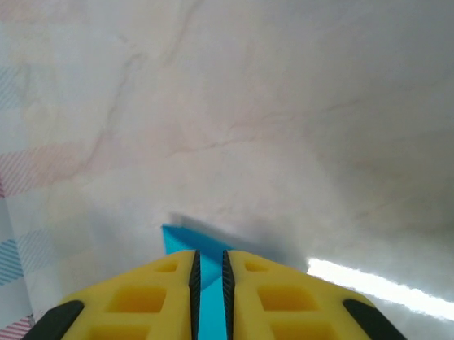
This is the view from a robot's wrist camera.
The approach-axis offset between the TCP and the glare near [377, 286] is 0.5 cm.
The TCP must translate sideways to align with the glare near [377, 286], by 5.5 cm right.
